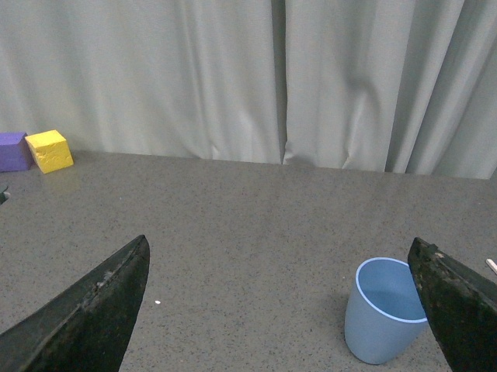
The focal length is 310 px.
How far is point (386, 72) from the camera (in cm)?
57.1
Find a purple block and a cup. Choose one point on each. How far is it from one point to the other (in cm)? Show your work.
Purple block: at (13, 151), depth: about 60.5 cm
Cup: at (384, 321), depth: about 27.7 cm
Difference across the image: about 61.6 cm
Depth difference = 60.5 - 27.7 = 32.8 cm
Total distance = sqrt(difference across the image^2 + depth difference^2) = sqrt(61.6^2 + 32.8^2) = 69.8 cm
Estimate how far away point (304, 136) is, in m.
0.65
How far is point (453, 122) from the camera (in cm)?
63.3
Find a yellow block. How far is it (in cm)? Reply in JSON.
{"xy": [50, 151], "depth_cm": 61.6}
